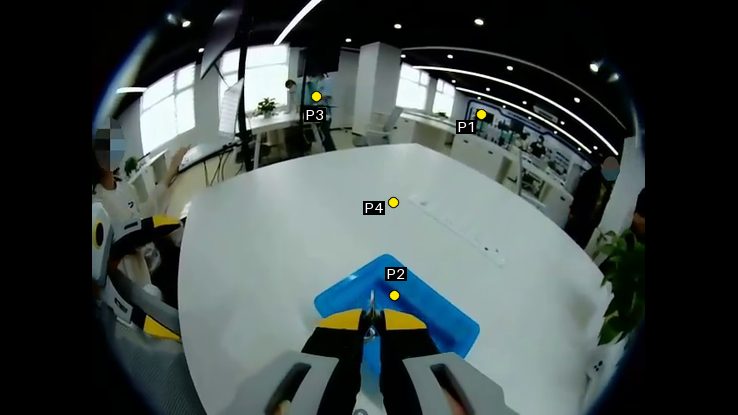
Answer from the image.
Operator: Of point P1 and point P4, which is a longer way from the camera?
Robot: Point P1.
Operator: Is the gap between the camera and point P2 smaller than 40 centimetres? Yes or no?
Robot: Yes.
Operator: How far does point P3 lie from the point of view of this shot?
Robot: 129.8 centimetres.
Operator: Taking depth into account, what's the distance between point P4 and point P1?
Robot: 532.3 centimetres.
